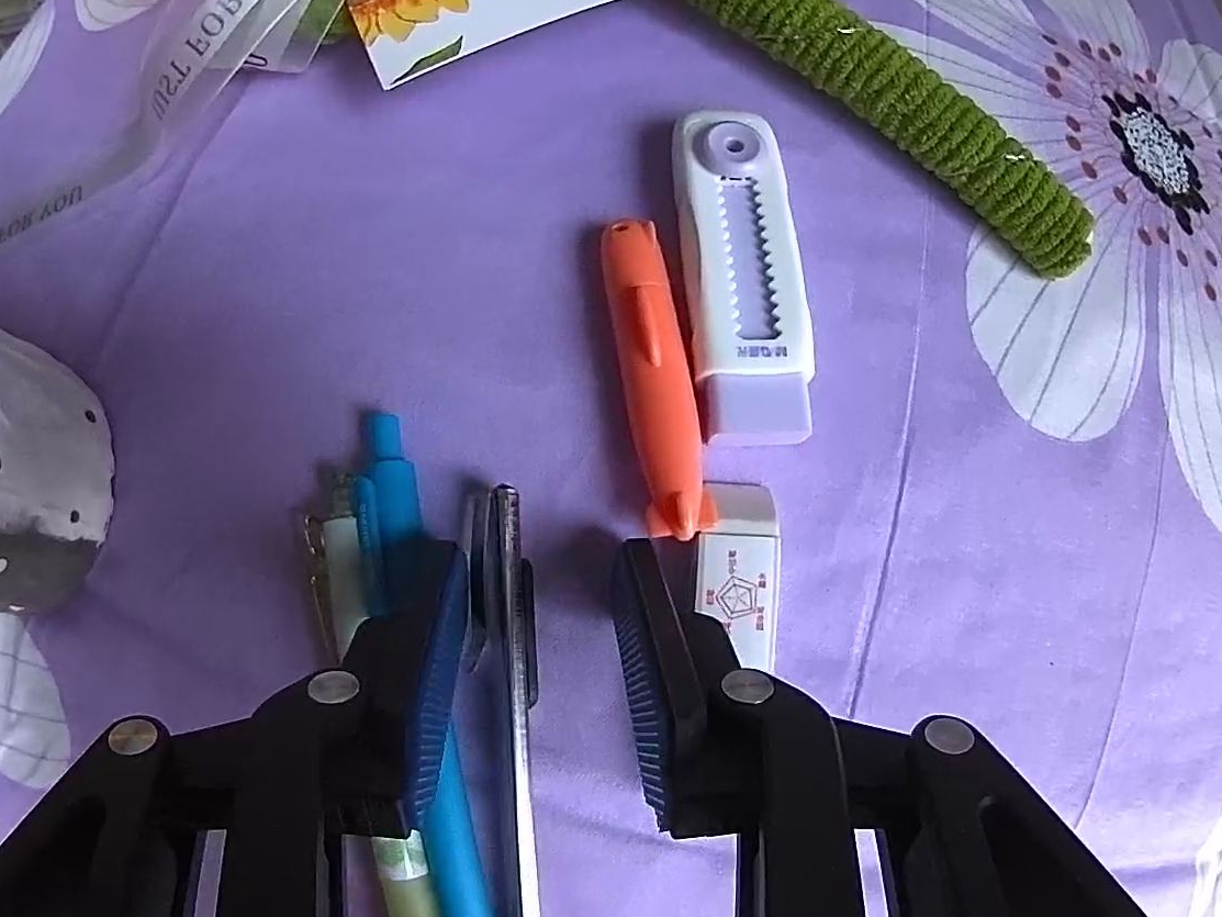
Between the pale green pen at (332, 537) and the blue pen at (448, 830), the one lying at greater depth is the pale green pen.
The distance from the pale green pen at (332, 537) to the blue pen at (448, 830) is 6cm.
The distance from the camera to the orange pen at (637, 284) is 13cm.
